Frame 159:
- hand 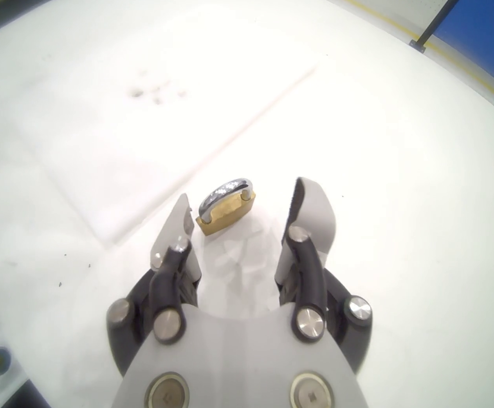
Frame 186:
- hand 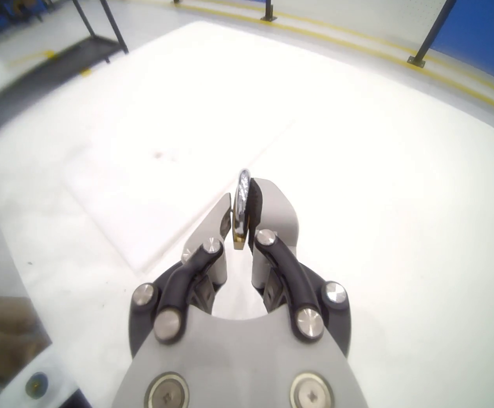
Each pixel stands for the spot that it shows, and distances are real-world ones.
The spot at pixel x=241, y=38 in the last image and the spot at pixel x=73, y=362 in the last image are 60 cm apart.
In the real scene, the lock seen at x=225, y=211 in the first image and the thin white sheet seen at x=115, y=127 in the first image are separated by 15 cm, point to point.
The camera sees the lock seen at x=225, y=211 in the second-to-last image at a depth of 14 cm.
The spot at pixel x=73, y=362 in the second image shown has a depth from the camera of 16 cm.
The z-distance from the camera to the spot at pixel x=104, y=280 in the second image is 19 cm.
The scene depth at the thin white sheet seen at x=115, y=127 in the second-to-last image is 18 cm.
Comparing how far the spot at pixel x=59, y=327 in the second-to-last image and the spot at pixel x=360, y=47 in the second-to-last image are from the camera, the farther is the spot at pixel x=360, y=47 in the second-to-last image.
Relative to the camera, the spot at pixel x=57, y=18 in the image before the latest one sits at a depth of 23 cm.
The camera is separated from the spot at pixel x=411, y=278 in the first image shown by 16 cm.
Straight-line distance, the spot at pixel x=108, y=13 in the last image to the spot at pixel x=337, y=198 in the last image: 135 cm.
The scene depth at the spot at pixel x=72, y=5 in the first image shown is 25 cm.
